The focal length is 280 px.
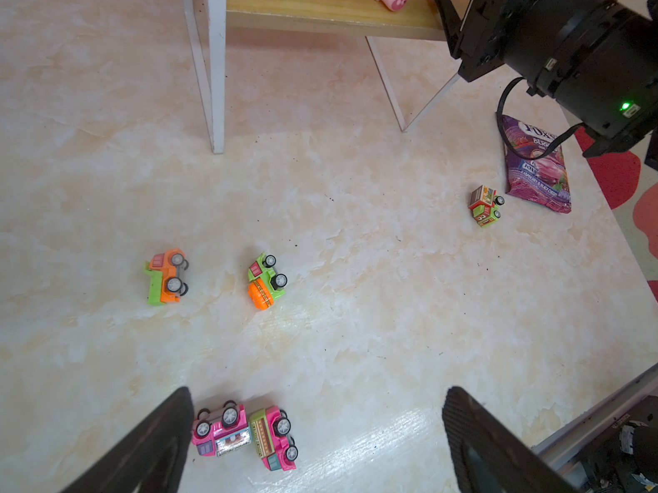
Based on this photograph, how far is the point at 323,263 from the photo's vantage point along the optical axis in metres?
0.34

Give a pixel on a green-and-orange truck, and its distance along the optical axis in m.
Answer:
(266, 281), 0.288 m

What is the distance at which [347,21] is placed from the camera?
0.23m

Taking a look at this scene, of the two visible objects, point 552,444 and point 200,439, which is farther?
point 552,444

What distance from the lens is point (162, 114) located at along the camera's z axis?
1.052ft

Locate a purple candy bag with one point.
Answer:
(537, 169)

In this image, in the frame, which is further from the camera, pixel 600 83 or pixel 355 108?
pixel 355 108

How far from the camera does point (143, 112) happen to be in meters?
0.31

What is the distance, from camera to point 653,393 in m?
0.46

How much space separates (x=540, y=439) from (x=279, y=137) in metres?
0.50

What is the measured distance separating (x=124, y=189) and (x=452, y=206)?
430 mm

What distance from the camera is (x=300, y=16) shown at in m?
0.21

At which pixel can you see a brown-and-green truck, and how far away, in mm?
(486, 206), 424 mm

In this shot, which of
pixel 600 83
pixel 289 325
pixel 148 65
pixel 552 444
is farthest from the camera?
pixel 552 444

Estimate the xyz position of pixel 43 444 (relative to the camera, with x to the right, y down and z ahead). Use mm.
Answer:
(-227, 147, 218)

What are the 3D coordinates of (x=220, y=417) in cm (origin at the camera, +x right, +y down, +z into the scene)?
(-9.4, 13.9, 24.3)

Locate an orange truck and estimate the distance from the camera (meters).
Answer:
(166, 277), 0.255 meters

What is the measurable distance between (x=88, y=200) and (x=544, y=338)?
1.975ft

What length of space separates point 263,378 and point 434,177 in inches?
14.11

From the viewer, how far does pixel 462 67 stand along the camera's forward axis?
0.788 ft

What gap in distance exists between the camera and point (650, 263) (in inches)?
23.18
